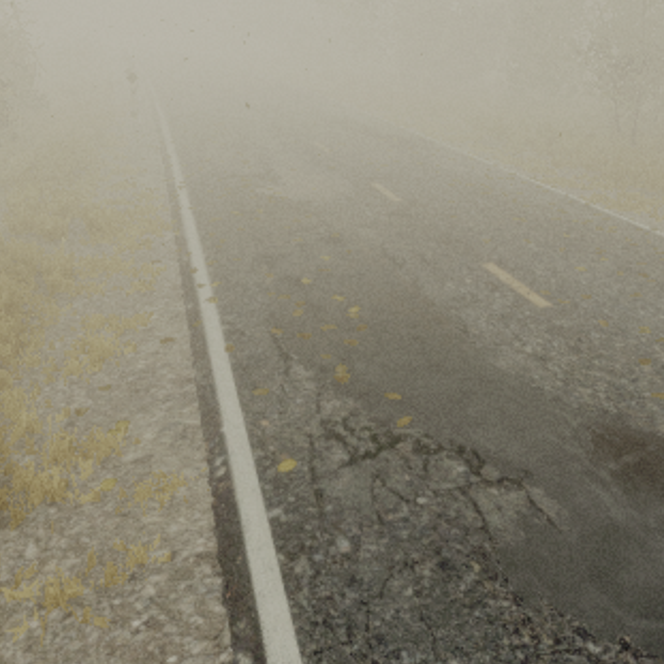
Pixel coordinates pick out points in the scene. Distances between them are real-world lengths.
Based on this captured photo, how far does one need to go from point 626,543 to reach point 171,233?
852cm

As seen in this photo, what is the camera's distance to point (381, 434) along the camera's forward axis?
5.56 meters

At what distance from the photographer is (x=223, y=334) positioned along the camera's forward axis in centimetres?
740

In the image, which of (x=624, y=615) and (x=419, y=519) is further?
(x=419, y=519)

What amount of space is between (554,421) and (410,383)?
1301mm

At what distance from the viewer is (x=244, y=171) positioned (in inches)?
570

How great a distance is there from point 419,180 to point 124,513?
1003 cm

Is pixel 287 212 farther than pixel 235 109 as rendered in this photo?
No

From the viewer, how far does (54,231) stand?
10.9 metres

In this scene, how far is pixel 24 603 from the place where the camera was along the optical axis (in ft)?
14.7

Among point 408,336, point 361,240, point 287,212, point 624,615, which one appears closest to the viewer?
point 624,615

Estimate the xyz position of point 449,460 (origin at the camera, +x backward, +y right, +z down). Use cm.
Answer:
(-521, 89, 92)

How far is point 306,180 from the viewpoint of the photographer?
44.5 ft

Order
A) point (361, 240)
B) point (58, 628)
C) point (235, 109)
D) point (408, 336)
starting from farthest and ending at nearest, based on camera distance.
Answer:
point (235, 109)
point (361, 240)
point (408, 336)
point (58, 628)

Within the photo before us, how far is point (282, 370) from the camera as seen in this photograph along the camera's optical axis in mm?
6601

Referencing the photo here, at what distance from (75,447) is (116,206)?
7.91 metres

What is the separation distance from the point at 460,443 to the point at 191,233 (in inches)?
261

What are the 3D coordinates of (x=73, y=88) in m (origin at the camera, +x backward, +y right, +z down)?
(-28.30, -10.74, -10.29)

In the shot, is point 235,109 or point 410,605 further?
point 235,109

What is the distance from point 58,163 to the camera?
47.9ft

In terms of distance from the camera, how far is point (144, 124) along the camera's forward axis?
72.4 ft

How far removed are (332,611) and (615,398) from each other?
3156mm
